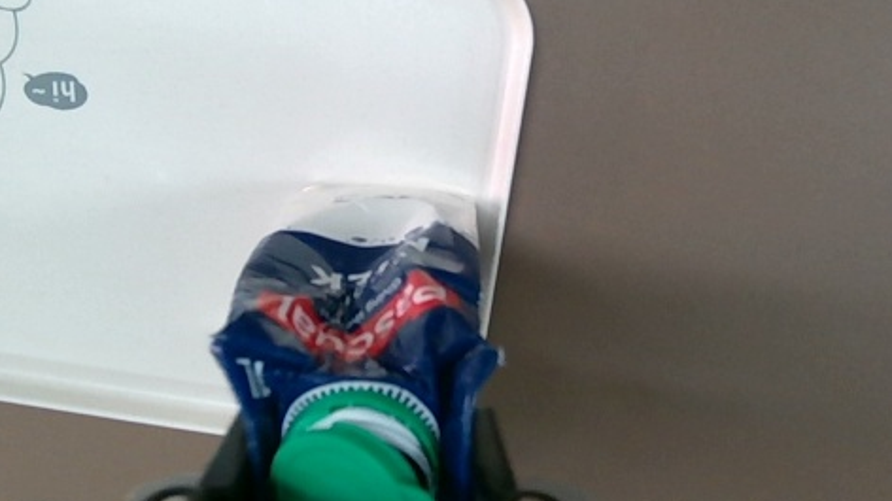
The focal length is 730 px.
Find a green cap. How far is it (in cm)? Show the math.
Pixel: (354, 464)
Endpoints: (273, 484), (435, 484)
Span in the image = 435 - 273 = 162 px
Physical span ~ 2.9 cm
Depth = focal length * physical span / span in the image = 730 * 2.9 / 162 = 13.1 cm
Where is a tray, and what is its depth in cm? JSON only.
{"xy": [78, 99], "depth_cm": 32.2}
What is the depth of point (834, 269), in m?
0.321
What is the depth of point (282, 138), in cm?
32.1
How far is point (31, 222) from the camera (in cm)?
32.9
